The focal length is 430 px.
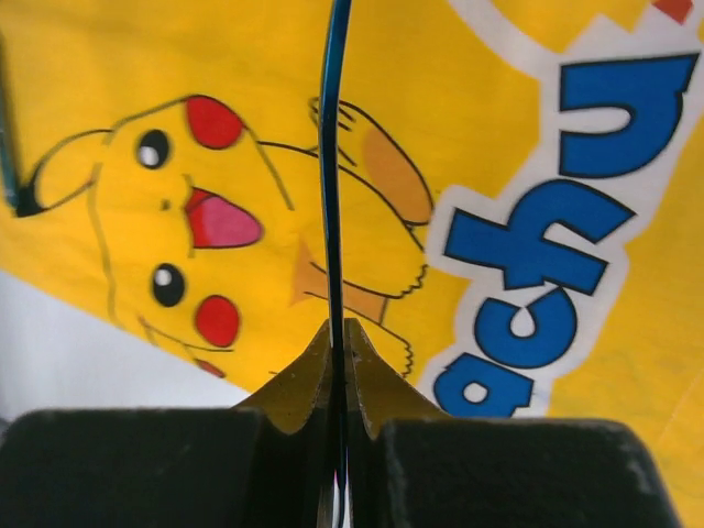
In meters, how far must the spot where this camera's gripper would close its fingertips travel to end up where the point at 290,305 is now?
0.103

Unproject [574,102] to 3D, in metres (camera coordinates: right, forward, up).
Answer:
(0.085, 0.163, 0.063)

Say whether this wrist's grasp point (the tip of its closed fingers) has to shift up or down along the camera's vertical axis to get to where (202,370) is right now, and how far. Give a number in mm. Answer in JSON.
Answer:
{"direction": "down", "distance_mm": 50}

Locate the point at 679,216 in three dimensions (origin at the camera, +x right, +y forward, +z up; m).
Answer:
(0.126, 0.163, 0.020)

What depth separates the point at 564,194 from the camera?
175 millimetres

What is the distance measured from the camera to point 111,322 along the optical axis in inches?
12.43

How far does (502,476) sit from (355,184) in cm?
18.4

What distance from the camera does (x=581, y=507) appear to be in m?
0.030

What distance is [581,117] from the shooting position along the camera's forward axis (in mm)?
164

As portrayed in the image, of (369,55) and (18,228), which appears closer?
(369,55)

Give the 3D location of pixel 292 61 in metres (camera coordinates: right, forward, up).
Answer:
(-0.028, 0.197, 0.095)

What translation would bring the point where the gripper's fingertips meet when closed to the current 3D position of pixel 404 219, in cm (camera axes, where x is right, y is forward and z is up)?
(2.8, 5.4, 4.3)

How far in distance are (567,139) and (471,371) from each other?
11.7cm

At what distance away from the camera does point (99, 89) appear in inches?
9.66

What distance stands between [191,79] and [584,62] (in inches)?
7.11

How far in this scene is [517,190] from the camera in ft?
0.594

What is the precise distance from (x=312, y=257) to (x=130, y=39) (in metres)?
0.151

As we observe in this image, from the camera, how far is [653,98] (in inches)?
6.06

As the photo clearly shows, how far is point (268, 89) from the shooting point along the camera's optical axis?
0.676 ft

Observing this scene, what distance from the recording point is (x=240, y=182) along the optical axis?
0.231m

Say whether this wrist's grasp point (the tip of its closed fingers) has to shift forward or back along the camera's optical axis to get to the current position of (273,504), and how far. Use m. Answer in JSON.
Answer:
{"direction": "back", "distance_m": 0.111}

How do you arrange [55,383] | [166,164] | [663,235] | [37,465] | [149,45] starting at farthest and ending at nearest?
[55,383] → [166,164] → [149,45] → [663,235] → [37,465]

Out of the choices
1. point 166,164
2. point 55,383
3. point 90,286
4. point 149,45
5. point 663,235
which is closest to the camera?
point 663,235

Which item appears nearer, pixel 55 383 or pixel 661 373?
pixel 661 373

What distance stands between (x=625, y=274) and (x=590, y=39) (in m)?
0.093

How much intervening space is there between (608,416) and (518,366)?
0.046 meters

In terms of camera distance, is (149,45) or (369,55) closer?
(369,55)
